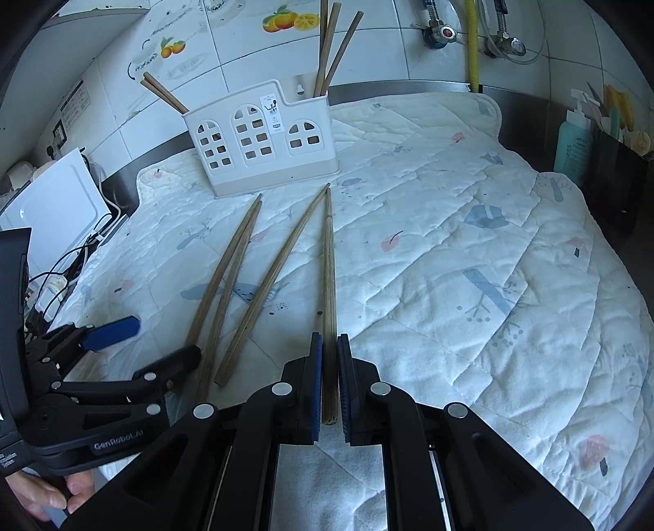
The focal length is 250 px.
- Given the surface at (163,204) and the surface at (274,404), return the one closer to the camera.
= surface at (274,404)
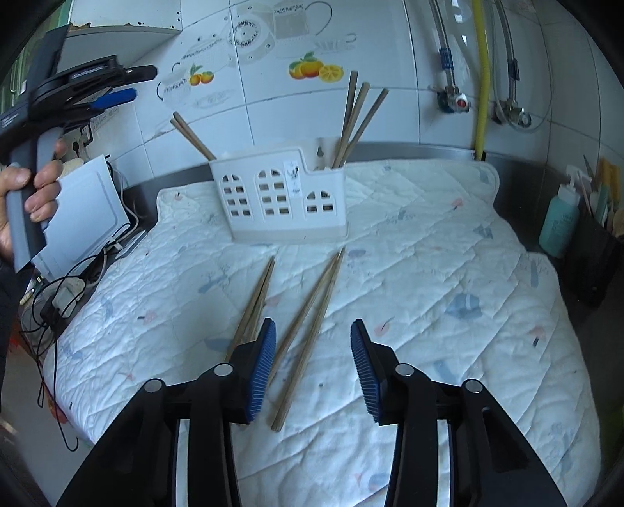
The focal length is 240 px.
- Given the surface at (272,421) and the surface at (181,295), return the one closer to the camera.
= surface at (272,421)
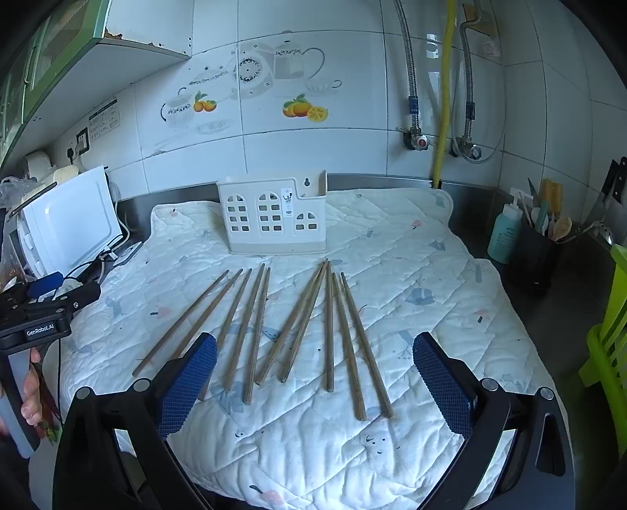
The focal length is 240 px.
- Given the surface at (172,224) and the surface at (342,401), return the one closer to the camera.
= surface at (342,401)
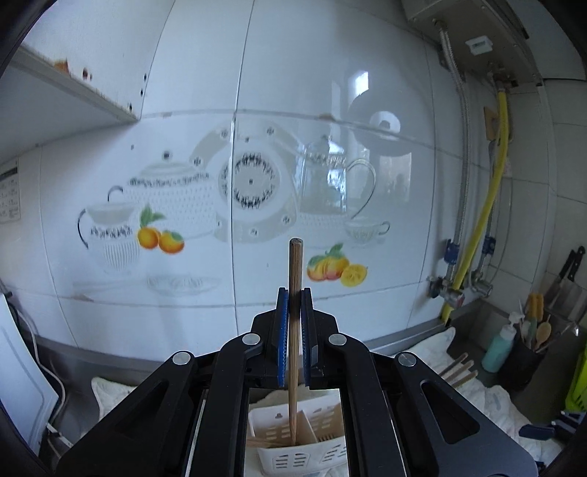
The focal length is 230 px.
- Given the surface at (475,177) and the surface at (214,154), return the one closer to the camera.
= surface at (214,154)
